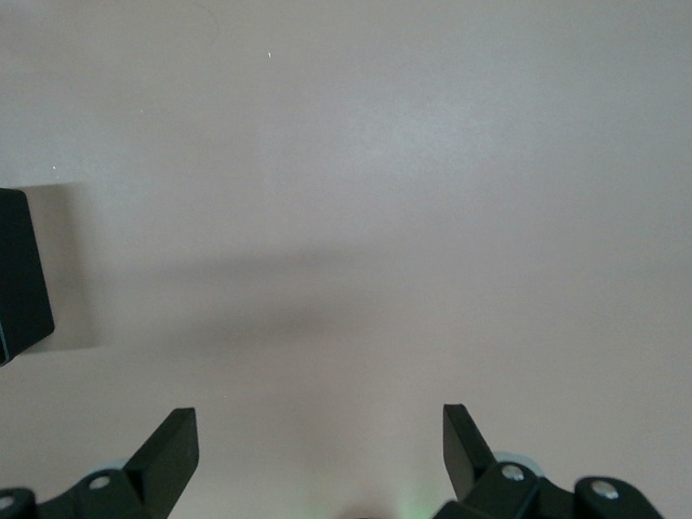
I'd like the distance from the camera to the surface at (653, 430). Somewhere near 0.654 m.
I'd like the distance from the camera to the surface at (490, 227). Somewhere near 0.607 m.
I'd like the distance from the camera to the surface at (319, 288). Somewhere near 0.629 m.
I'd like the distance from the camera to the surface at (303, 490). Somewhere near 0.690 m.
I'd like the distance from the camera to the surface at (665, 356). Somewhere near 0.632 m.
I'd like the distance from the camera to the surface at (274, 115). Somewhere near 0.587 m.
